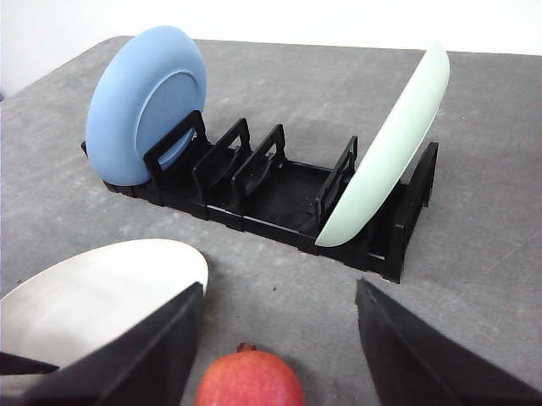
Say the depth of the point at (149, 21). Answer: The point at (149, 21) appears at a camera distance of 904 mm.
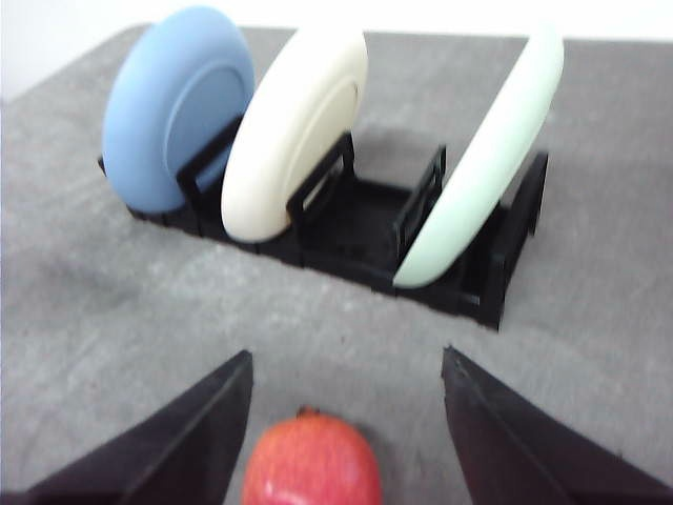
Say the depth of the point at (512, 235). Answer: The point at (512, 235) appears at a camera distance of 315 mm.
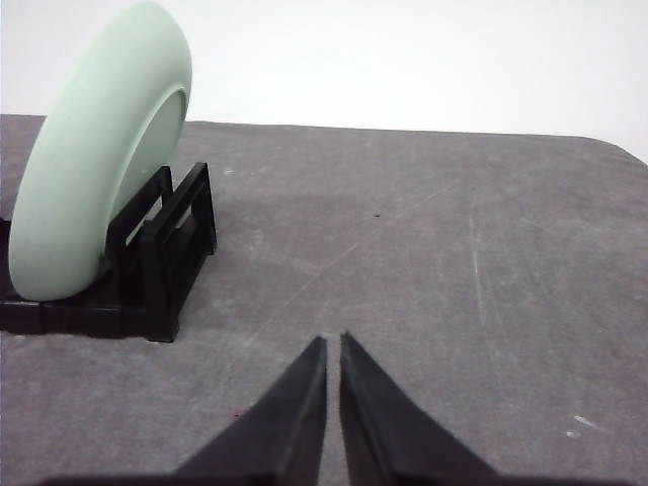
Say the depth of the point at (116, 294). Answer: The point at (116, 294) appears at a camera distance of 287 mm.
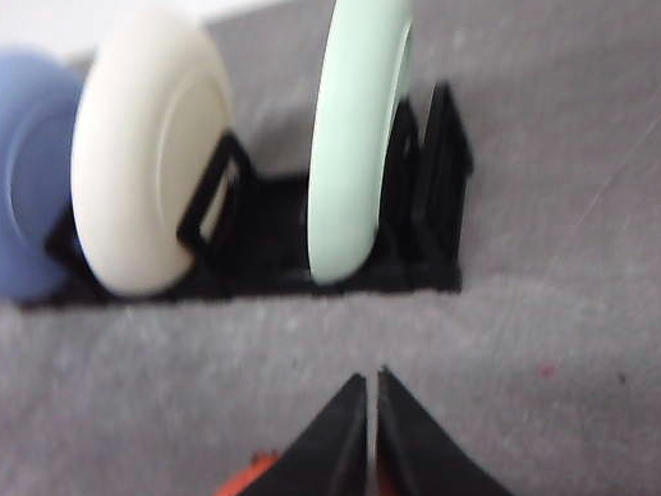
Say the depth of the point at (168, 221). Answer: The point at (168, 221) appears at a camera distance of 376 mm.
